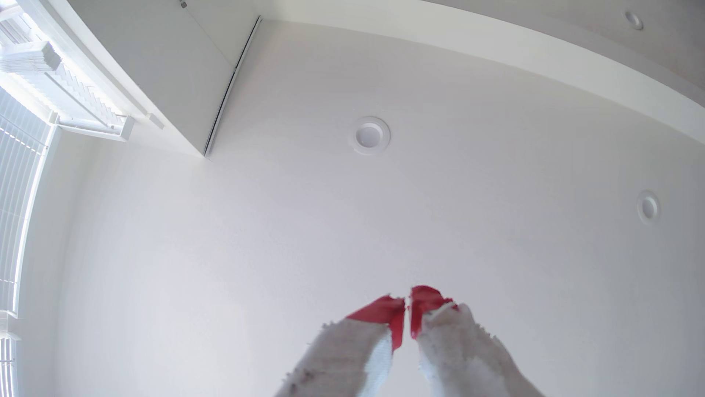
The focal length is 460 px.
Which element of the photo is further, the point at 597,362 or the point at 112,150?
the point at 112,150

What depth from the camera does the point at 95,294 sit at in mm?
1097

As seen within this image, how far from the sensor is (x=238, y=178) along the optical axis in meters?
1.183

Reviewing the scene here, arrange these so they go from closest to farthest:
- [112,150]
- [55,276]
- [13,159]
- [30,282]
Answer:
[13,159]
[30,282]
[55,276]
[112,150]

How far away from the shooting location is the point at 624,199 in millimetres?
1156

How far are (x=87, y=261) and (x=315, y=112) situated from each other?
2.760ft

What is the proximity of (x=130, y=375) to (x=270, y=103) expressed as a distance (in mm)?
903

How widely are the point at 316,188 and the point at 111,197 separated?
2.138 feet

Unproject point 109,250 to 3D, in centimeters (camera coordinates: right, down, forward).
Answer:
(-77.5, 12.7, 113.0)

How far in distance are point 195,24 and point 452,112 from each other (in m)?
0.739

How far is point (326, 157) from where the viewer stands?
1.194m

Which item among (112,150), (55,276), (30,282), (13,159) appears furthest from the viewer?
(112,150)

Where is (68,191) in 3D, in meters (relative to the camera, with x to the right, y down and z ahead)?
(-0.897, -0.048, 1.052)

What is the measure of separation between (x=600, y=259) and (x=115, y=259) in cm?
139.3

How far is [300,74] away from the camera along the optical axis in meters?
1.260

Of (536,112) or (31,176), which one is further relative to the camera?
(536,112)

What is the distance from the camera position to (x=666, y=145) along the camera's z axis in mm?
1199

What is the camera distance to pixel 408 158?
1190 mm

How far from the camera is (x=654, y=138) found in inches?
47.46

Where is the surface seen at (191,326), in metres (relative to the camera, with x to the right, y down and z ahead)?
(-0.474, 0.315, 1.082)

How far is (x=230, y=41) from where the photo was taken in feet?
3.833

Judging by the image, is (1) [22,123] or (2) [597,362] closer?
(1) [22,123]

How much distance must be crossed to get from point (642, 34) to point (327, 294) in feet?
4.644
